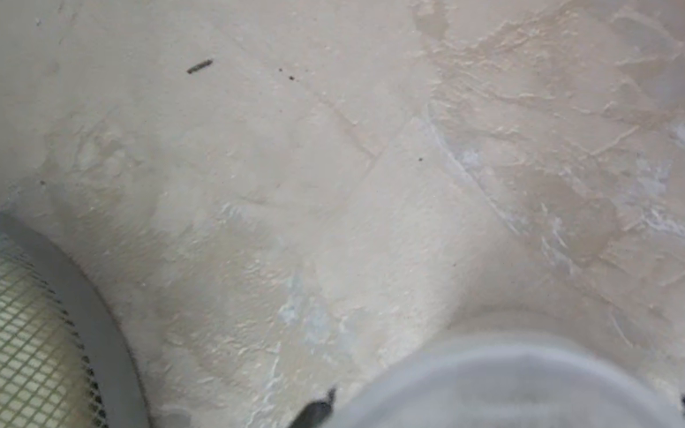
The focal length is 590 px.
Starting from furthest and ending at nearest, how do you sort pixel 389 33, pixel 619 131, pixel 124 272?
pixel 124 272 → pixel 389 33 → pixel 619 131

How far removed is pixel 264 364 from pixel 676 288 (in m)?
0.126

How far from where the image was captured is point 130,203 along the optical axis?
230 millimetres

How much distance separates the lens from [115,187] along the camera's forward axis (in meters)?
0.233

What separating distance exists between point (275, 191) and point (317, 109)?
0.028 metres

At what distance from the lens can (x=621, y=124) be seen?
170 millimetres

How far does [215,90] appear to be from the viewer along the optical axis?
224mm

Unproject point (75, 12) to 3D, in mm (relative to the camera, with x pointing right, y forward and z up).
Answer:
(-96, 251, 73)

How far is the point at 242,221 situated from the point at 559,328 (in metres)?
0.107

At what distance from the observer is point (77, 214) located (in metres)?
0.237

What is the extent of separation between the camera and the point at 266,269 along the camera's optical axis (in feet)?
0.684

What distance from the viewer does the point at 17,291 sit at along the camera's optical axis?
0.659 feet

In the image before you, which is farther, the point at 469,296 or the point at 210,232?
the point at 210,232

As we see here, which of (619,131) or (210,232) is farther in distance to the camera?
(210,232)

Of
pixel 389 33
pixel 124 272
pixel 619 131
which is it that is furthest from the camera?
pixel 124 272

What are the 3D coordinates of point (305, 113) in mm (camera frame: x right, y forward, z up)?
(-11, 210, 33)

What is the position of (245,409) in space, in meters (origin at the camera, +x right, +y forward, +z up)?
(-0.025, 0.205, -0.053)

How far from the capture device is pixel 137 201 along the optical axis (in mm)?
229

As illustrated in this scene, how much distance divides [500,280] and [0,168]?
183 mm

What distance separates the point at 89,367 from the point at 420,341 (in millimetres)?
94

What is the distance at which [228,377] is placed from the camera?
20.8 cm

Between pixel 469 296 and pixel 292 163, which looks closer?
pixel 469 296

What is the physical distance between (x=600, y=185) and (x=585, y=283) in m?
0.028
